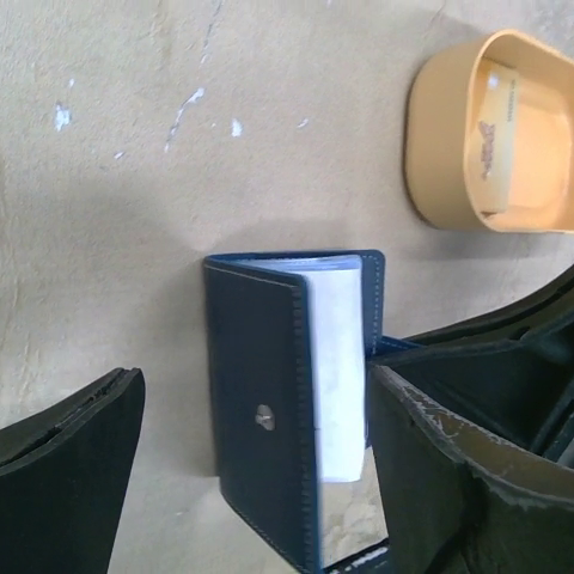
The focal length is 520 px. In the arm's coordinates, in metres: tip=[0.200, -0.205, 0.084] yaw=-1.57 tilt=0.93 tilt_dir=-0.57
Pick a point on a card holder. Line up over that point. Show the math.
Card holder: at (260, 331)
Where the gripper would land: (151, 339)
Error right in the picture: about 0.022 m
Error up in the picture: about 0.007 m
Picture right, in the arm's axes = (cos(yaw), sin(yaw)) = (cos(-1.57), sin(-1.57)) = (0.001, -1.000)
Picture up, in the arm's axes = (-sin(yaw), cos(yaw)) = (1.000, 0.001)
Move = error right * picture right + error up * picture up = 0.022 * (0.001, -1.000) + 0.007 * (1.000, 0.001) = (0.007, -0.022) m
Goal = tip + move = (0.200, -0.205) + (0.007, -0.022) = (0.207, -0.227) m
Length of the move = sqrt(0.007^2 + (-0.022)^2) = 0.023 m
Lined up before the move (within 0.02 m)? 0.023 >= 0.02, so no
